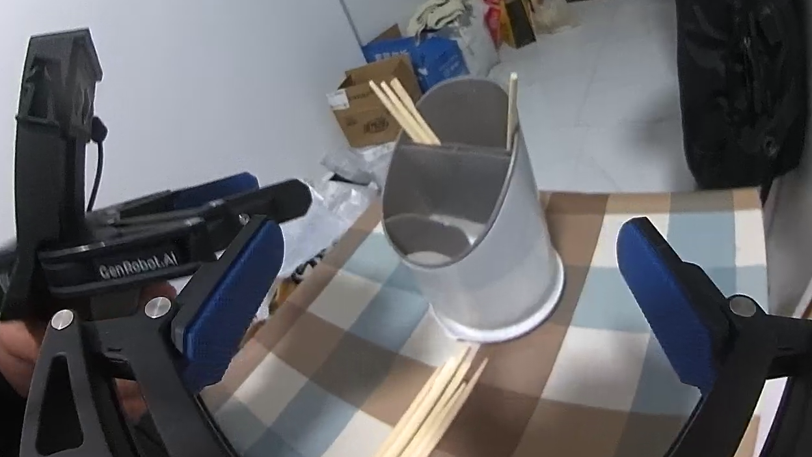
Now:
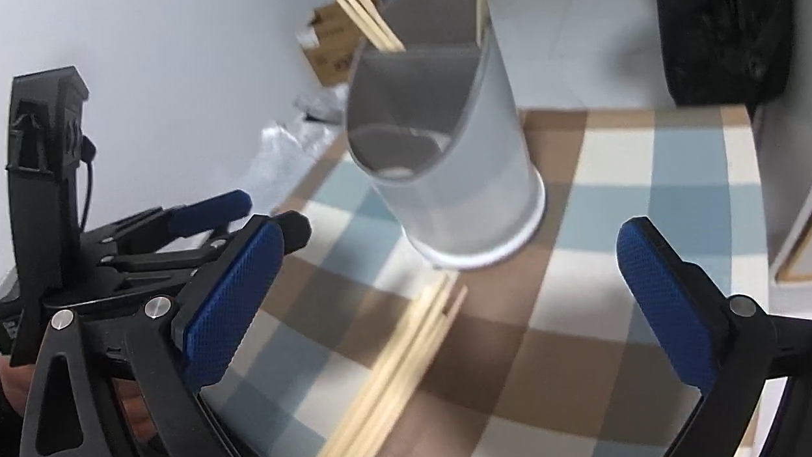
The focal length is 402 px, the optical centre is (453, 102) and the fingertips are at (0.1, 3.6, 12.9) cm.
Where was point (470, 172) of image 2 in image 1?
[495, 258]
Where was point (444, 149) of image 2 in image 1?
[474, 243]
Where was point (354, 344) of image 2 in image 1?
[378, 404]
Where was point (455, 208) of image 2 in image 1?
[481, 291]
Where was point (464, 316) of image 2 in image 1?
[483, 385]
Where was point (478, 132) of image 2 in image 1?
[505, 223]
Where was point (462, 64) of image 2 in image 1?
[493, 164]
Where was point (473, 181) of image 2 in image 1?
[498, 268]
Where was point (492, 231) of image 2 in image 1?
[513, 310]
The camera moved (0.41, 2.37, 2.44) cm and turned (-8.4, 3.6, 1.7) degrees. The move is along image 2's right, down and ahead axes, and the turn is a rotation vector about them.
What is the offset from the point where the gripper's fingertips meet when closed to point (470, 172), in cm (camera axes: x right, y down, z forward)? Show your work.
Match in image 1: (495, 258)
Lens distortion: too large to triangulate
Estimated depth ≈ 22.3 cm
Right of the camera = (x - centre x) × depth / focal length = (470 - 453) × 22.3 / 402 = 0.9 cm
Down from the camera = (y - centre y) × depth / focal length = (172 - 102) × 22.3 / 402 = 3.9 cm
Offset = (right, down, depth) - fingertips = (0.9, 3.9, 22.3) - (0.1, 3.6, 12.9) = (0.8, 0.3, 9.4) cm
Would closing now pinch that exact spot? no
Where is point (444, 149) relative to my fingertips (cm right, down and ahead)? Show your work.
Match in image 1: (474, 243)
Lens distortion: too large to triangulate
Estimated depth ≈ 21.0 cm
Right of the camera = (x - centre x) × depth / focal length = (444 - 453) × 21.0 / 402 = -0.5 cm
Down from the camera = (y - centre y) × depth / focal length = (149 - 102) × 21.0 / 402 = 2.5 cm
Offset = (right, down, depth) - fingertips = (-0.5, 2.5, 21.0) - (0.1, 3.6, 12.9) = (-0.6, -1.1, 8.1) cm
Would closing now pinch that exact spot? no
